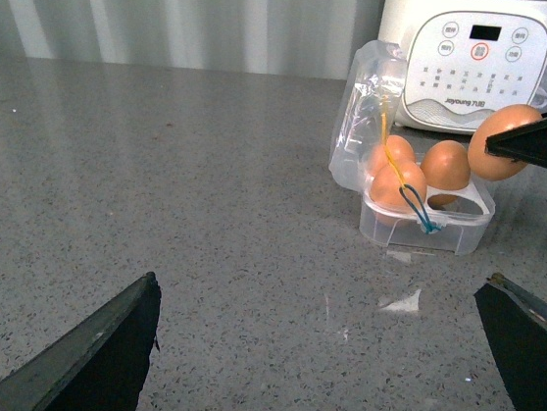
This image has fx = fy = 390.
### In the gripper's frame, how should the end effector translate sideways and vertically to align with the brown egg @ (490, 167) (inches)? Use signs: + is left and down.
(-5.4, 1.7)

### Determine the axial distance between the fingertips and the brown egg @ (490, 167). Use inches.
6.8

